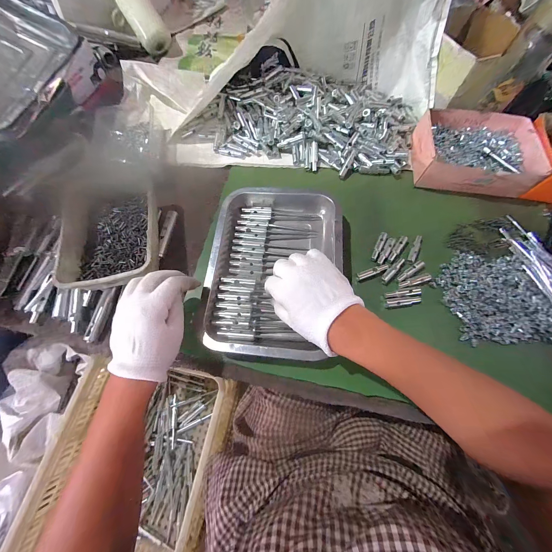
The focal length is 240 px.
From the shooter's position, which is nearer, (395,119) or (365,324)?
(365,324)

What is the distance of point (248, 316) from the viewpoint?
0.320m

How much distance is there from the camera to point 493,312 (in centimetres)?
33.3

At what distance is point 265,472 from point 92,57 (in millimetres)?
844

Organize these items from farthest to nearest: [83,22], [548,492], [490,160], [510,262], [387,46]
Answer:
[83,22] → [387,46] → [490,160] → [510,262] → [548,492]

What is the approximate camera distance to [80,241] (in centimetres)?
35.1

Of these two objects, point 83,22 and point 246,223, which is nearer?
point 246,223

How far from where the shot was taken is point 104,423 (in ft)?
0.751

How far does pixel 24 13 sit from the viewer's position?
411mm

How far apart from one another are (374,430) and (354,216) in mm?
411

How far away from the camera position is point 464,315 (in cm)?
33.4

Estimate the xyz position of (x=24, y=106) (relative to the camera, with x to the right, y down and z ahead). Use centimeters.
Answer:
(-40.6, -27.4, 38.0)

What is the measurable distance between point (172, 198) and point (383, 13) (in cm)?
50.6

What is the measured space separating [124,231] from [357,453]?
502 mm

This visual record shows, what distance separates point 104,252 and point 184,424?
2.204ft

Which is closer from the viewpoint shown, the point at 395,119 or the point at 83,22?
the point at 395,119

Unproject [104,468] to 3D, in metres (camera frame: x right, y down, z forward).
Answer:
(-0.167, 0.187, 0.229)

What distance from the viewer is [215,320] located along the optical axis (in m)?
0.321

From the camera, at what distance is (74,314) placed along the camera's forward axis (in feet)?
1.107

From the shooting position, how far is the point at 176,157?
0.458 meters

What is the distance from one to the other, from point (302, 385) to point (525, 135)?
555 millimetres

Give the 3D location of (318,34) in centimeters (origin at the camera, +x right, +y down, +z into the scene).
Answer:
(7.9, -44.9, 43.7)

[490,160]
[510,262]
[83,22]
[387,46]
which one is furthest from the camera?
[83,22]
